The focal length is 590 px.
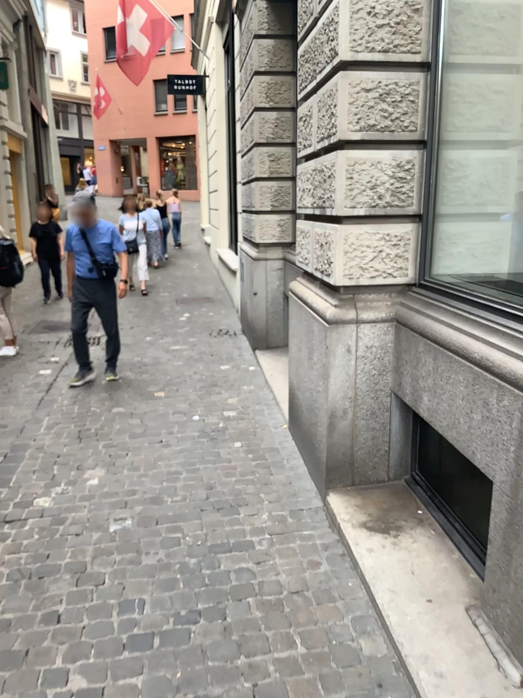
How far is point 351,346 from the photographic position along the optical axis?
2.73 metres

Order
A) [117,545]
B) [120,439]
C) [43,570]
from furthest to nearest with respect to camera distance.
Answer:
[120,439]
[117,545]
[43,570]

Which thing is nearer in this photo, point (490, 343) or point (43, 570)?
point (490, 343)

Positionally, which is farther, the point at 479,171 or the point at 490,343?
the point at 479,171

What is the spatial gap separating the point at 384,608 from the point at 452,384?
822 mm

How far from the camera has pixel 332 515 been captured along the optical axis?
269 centimetres

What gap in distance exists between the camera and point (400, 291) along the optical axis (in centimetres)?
260

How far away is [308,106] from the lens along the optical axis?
3.06 meters

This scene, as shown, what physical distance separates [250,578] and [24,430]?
7.56 ft

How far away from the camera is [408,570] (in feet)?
7.34

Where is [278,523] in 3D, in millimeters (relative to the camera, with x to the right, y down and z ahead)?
(82, 854, 2750)

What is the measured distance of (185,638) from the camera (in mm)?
2004

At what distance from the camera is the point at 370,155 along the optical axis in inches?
101

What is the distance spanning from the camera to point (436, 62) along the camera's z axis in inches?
101

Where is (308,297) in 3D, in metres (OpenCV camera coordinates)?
(0.25, -0.24, 3.12)

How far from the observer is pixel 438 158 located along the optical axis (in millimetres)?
2680

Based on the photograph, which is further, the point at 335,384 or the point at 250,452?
the point at 250,452

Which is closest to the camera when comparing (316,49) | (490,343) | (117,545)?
(490,343)

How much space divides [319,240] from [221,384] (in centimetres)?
220

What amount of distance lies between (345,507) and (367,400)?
505 millimetres

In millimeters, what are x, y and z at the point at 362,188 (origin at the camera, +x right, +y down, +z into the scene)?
(451, -677, 2590)

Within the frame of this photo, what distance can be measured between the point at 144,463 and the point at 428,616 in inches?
75.9

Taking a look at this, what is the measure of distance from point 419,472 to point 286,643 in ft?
3.64
